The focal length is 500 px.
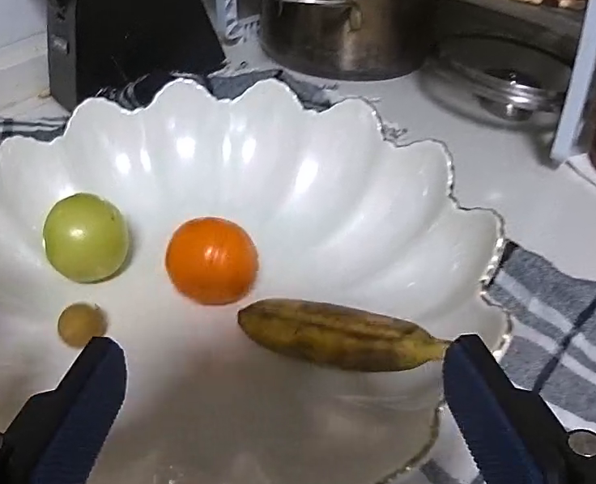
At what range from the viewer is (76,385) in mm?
91

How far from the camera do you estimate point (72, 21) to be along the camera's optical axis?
0.363 metres

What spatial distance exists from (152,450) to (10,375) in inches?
3.23

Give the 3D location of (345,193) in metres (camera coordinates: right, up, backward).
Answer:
(0.028, 0.029, -0.296)

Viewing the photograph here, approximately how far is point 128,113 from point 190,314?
0.144m

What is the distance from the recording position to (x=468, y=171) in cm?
37.5

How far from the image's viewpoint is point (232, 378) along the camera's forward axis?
0.742 ft

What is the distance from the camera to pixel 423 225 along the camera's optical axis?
257 millimetres

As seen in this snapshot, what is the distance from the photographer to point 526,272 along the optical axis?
254mm

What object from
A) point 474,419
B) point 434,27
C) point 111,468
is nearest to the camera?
point 474,419

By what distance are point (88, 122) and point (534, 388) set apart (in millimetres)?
303

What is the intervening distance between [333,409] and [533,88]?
313 mm

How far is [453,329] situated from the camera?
0.201m

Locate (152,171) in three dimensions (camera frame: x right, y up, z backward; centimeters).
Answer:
(-9.4, 4.5, -31.2)

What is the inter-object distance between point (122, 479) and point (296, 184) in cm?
19.9

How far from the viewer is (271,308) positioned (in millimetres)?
227

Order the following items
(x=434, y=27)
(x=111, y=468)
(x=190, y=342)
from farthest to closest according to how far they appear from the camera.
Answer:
(x=434, y=27) > (x=190, y=342) > (x=111, y=468)

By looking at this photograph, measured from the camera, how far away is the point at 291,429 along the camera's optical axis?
20.4 centimetres

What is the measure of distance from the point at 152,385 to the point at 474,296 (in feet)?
0.492

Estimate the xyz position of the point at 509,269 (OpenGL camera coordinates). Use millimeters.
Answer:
(118, -17, -261)

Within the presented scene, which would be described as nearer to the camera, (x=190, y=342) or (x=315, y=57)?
(x=190, y=342)

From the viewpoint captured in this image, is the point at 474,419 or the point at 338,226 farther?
the point at 338,226

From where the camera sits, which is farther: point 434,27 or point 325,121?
point 434,27
